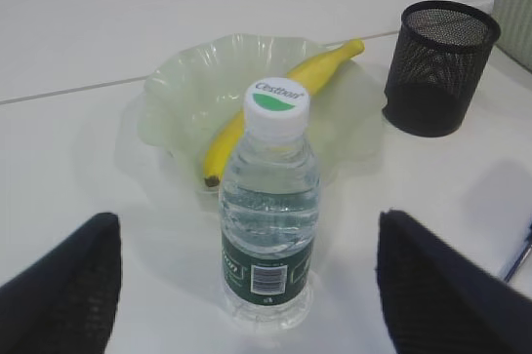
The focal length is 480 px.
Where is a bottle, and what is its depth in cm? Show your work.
Position in the image: (269, 190)
Endpoints: (219, 205), (317, 205)
Apparent size = 317 - 219 = 98 px
True size: about 5.5 cm
Distance from the camera = focal length * true size / apparent size = 480 * 5.5 / 98 = 26.9 cm
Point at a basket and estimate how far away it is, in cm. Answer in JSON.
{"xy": [523, 2], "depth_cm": 51.8}
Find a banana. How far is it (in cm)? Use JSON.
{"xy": [316, 70], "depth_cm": 45.1}
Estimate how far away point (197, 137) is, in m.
0.455
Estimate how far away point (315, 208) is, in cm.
27.1
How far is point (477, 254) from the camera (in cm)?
36.8
